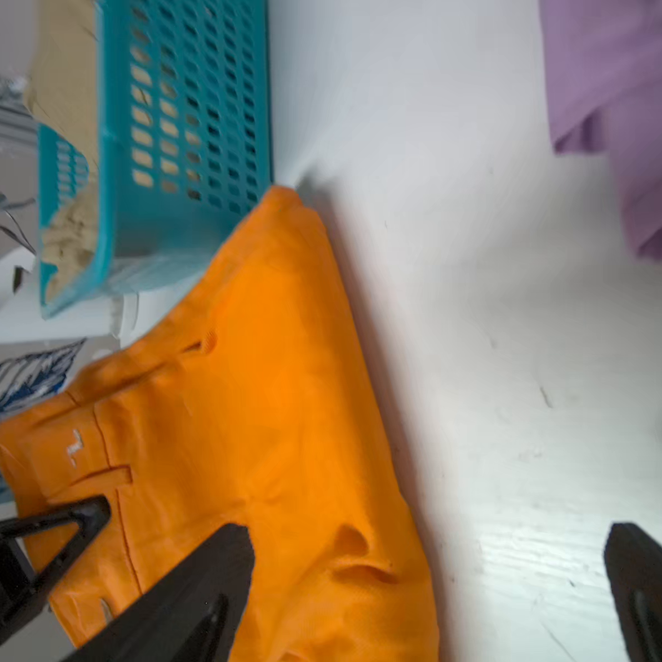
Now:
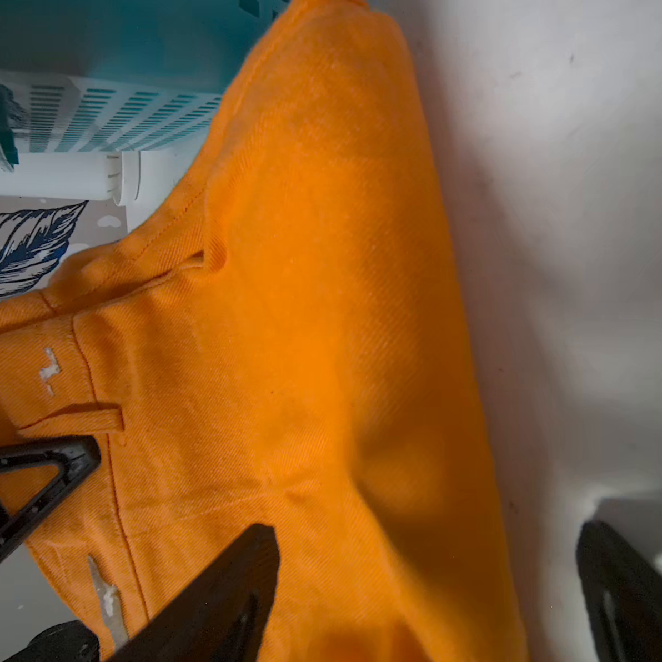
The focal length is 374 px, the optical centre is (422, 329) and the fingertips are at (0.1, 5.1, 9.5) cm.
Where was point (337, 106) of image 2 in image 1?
[291, 252]
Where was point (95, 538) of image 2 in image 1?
[108, 580]
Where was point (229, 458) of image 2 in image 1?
[218, 489]
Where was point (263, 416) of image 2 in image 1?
[244, 450]
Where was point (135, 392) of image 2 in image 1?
[141, 452]
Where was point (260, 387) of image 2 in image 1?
[241, 430]
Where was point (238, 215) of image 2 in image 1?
[230, 312]
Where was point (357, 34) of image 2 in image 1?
[299, 219]
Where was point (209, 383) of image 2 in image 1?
[199, 436]
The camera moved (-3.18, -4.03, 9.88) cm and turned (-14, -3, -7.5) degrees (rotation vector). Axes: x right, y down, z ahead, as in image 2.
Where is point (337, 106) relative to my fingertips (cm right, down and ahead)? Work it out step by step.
Same point in image 1: (291, 252)
Lens distortion: small, but non-square pixels can throw off triangulation
Depth ~ 9.2 cm
Right of the camera ~ -2.1 cm
Down from the camera ~ -5.1 cm
From the fingertips = (right, down, depth) - fingertips = (-2.1, -5.1, 9.2) - (0.1, 5.1, 9.5) = (-2.2, -10.2, -0.3) cm
Between the fingers? no
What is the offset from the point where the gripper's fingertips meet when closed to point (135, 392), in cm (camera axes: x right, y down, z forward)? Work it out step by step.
Same point in image 1: (141, 452)
Lens distortion: small, but non-square pixels can throw off triangulation
Depth ~ 18.2 cm
Right of the camera ~ -14.0 cm
Down from the camera ~ 2.9 cm
From the fingertips = (right, down, depth) - fingertips = (-14.0, 2.9, 18.2) - (0.1, 5.1, 9.5) = (-14.1, -2.2, 8.7) cm
Between the fingers? no
